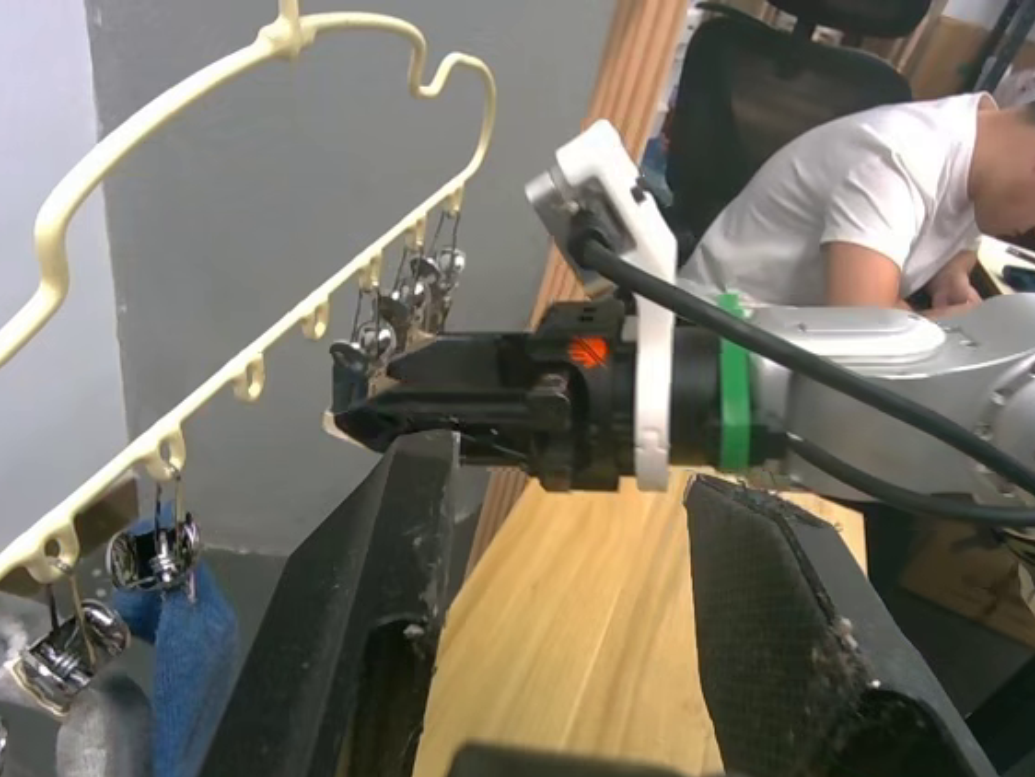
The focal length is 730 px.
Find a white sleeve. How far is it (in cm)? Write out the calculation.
Position in the image: (875, 207)
Edges: (833, 193), (921, 220)
Size in pixels = √((921 − 833)² + (220 − 193)²) = 92 px
Actual size ≈ 11.2 cm
Depth = focal length × actual size / size in pixels = 730 × 11.2 / 92 = 88.9 cm
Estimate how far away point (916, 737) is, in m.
0.062
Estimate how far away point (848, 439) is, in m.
0.220
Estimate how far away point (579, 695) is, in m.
0.418
